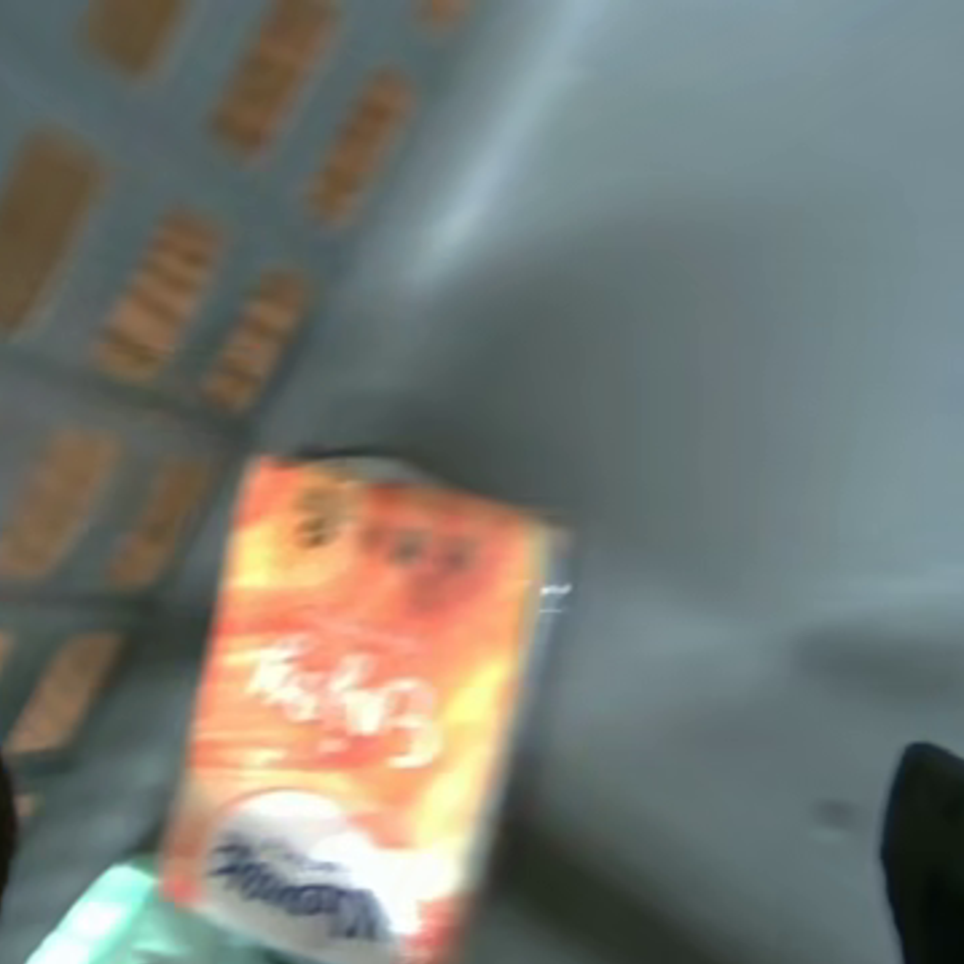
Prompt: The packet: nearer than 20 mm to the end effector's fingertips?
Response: Nope.

